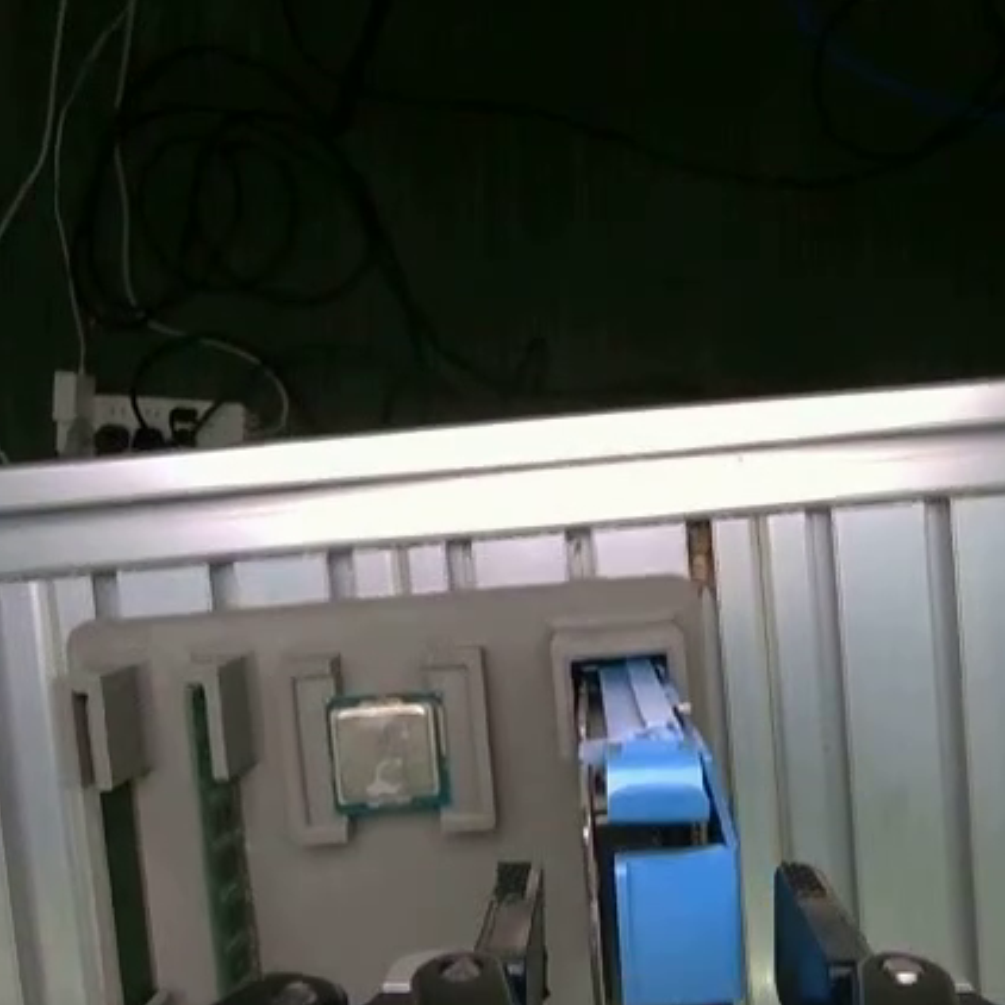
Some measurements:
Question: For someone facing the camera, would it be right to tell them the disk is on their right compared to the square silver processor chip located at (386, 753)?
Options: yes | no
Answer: no

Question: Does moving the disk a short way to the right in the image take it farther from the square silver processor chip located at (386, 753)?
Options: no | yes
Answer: yes

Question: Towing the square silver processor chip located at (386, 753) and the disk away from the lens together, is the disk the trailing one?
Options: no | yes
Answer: yes

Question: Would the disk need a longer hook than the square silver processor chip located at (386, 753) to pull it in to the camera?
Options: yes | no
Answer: no

